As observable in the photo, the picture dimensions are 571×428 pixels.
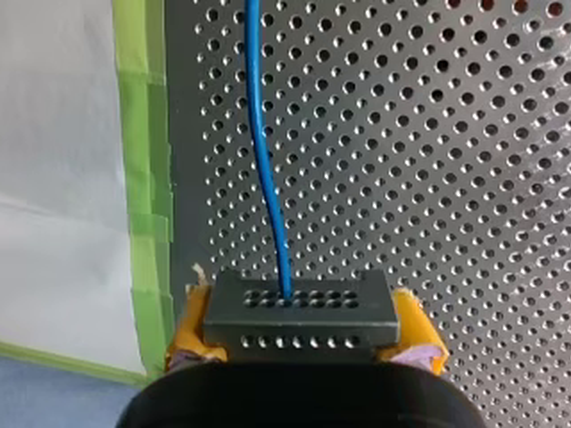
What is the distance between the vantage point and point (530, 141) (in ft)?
1.219

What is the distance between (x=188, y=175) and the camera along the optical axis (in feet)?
1.487

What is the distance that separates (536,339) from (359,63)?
0.277 metres

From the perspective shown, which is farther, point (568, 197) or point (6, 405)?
point (6, 405)

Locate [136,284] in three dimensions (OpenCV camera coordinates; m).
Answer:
(-0.147, 0.070, 0.531)

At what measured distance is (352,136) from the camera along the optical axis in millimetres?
401

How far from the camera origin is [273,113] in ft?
1.335

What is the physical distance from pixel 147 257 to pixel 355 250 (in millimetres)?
200

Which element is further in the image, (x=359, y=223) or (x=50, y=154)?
(x=50, y=154)

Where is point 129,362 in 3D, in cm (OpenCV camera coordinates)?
(-17.5, 16.7, 60.2)

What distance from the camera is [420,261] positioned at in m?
0.441

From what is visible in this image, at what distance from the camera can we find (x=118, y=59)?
1.364 feet

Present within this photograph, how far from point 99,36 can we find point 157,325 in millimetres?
288

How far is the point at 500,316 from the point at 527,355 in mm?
46

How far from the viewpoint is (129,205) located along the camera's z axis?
0.484m

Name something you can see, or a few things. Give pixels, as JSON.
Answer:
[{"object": "dark grey rectangular connector block", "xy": [300, 312]}, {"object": "thin blue cable", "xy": [264, 152]}]

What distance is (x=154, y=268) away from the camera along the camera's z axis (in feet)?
1.692

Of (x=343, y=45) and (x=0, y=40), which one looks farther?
(x=0, y=40)
